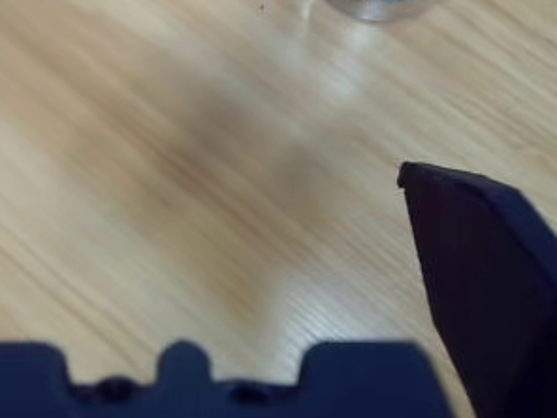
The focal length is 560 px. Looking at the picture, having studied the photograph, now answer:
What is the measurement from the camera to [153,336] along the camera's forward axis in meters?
0.257

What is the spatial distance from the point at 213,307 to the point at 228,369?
0.095ft

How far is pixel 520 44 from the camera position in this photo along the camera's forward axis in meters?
0.272

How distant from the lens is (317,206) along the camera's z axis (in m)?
0.264

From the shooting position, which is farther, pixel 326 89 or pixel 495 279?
pixel 326 89

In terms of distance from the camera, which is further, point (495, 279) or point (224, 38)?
point (224, 38)

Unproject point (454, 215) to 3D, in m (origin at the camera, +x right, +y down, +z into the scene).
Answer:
(0.032, 0.001, 0.112)

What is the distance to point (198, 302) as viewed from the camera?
258 mm

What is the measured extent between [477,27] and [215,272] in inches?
6.39

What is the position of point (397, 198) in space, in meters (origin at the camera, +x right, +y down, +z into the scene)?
(0.053, -0.005, 0.265)

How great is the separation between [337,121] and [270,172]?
0.039m

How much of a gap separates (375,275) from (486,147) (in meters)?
0.075

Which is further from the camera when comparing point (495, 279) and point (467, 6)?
point (467, 6)

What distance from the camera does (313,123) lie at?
0.266 metres

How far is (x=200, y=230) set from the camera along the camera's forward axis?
26.1 centimetres

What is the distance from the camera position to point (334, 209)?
0.866ft

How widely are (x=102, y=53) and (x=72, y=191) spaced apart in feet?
0.227

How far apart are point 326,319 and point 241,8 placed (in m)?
0.151

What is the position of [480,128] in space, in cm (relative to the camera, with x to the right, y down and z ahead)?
(8.9, -3.6, 26.9)

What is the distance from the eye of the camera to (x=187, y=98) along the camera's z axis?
0.264m

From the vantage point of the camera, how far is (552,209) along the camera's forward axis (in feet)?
0.878
